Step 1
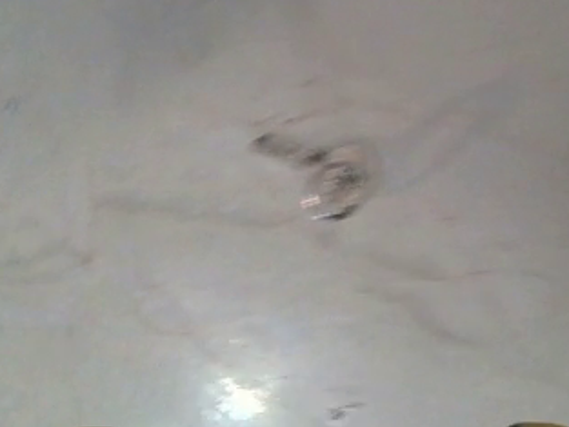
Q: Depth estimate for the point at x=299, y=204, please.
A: 190 millimeters
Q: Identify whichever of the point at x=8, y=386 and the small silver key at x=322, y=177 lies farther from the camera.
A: The point at x=8, y=386
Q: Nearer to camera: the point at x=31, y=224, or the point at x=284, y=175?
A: The point at x=284, y=175
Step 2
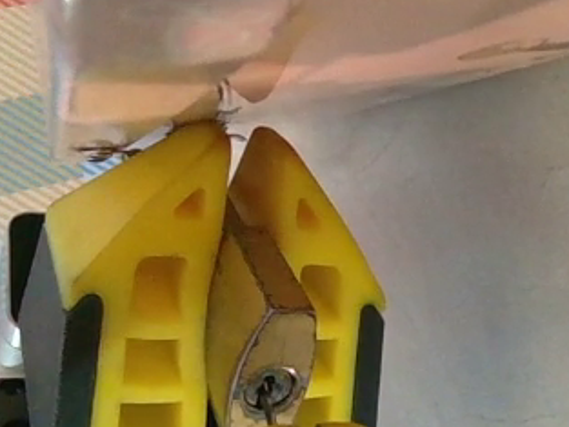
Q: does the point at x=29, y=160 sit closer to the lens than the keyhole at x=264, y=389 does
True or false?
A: False
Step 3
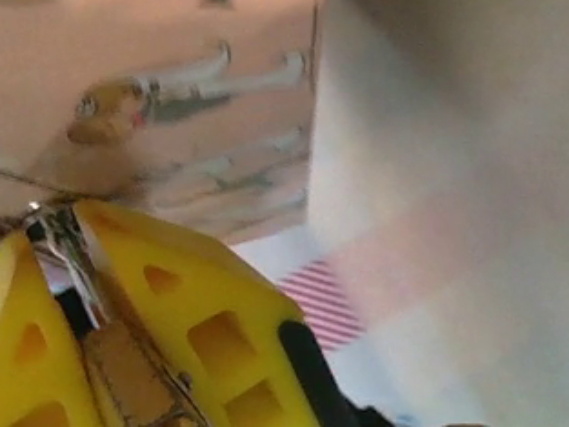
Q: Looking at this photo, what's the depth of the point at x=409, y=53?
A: 192 millimeters
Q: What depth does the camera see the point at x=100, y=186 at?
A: 140 millimeters
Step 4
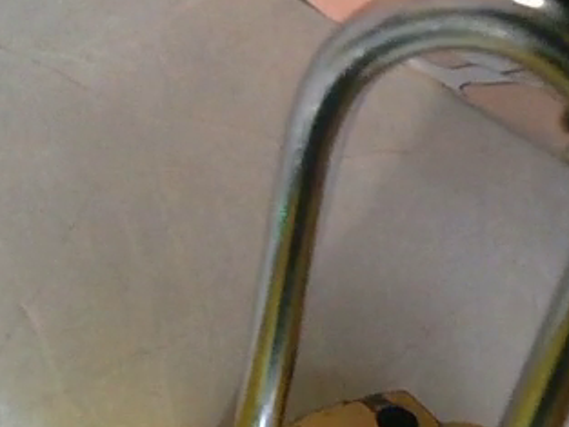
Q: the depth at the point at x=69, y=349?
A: 91 millimeters
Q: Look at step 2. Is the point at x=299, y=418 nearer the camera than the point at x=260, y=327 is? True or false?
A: False
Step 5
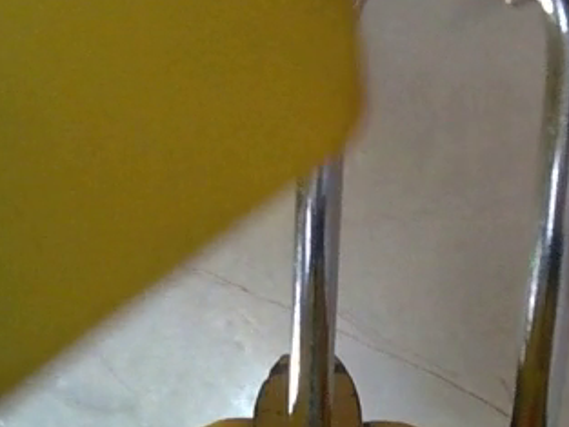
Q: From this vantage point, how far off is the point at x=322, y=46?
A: 48 millimeters
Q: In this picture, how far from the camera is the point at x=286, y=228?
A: 128 millimeters
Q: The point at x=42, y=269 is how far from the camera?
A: 36 millimeters
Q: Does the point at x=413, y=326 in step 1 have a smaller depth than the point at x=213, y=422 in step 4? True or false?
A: False
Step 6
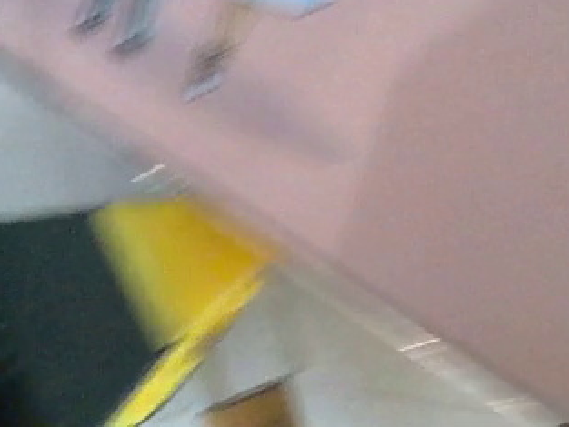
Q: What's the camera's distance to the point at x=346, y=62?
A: 131 millimeters
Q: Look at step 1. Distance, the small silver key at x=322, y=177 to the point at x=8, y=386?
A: 128 millimeters
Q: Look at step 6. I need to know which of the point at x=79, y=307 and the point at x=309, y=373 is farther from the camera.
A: The point at x=309, y=373
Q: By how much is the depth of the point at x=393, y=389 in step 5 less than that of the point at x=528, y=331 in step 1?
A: 49 millimeters
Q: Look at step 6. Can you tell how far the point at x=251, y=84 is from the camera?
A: 141 millimeters
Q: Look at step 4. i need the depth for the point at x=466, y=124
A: 95 millimeters
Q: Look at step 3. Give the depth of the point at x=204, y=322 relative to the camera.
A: 117 millimeters
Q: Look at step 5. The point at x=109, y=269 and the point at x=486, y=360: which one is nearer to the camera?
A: The point at x=109, y=269
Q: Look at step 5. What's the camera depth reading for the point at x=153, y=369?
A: 145 millimeters
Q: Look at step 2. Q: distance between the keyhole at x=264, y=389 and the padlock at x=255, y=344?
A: 11 millimeters
